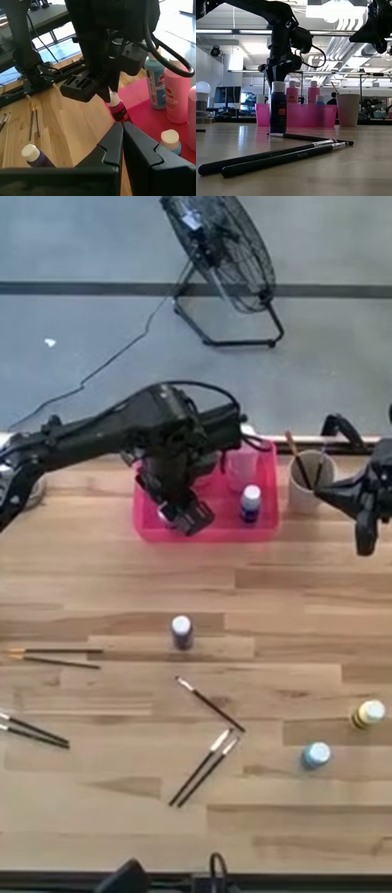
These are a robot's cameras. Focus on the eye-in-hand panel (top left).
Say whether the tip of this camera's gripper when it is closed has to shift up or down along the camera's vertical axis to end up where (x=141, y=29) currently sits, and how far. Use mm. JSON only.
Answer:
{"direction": "up", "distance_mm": 97}

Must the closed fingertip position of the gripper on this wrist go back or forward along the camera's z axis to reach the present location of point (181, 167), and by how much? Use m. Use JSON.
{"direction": "back", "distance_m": 0.070}

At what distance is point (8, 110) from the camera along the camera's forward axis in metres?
0.657

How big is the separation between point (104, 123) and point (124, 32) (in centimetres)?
30.2

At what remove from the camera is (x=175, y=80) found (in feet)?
1.052

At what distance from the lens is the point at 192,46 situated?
7.107ft

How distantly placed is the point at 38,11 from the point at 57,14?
0.292m

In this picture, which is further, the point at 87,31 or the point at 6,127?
the point at 6,127

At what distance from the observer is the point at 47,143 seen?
475 millimetres

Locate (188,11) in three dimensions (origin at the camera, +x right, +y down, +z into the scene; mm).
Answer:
(1569, -1503, 2947)

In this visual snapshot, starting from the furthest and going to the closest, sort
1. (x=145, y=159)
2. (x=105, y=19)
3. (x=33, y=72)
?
(x=33, y=72) > (x=105, y=19) > (x=145, y=159)

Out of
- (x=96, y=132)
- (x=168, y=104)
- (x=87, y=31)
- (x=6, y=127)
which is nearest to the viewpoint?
(x=87, y=31)

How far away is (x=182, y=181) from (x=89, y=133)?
42.8cm

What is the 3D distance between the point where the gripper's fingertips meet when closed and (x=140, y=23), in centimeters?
13.8

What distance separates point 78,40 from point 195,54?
2156 millimetres

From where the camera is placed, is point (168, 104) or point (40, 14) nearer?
point (168, 104)

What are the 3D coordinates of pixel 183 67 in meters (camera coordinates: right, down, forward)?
(0.130, -0.046, 0.259)

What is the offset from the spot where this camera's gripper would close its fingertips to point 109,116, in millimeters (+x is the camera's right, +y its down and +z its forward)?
(16, 33, 373)

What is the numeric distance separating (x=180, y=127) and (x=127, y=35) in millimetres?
276

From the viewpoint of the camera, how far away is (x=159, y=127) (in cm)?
40.7

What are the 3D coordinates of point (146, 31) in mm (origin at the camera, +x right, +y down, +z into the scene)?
(56, -77, 202)

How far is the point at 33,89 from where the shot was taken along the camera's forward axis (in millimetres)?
685

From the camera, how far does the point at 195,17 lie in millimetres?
2754

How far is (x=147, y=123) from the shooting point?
425 mm

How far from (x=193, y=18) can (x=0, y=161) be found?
128.62 inches

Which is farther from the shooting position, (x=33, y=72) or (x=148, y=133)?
(x=33, y=72)

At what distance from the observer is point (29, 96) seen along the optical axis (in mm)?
676
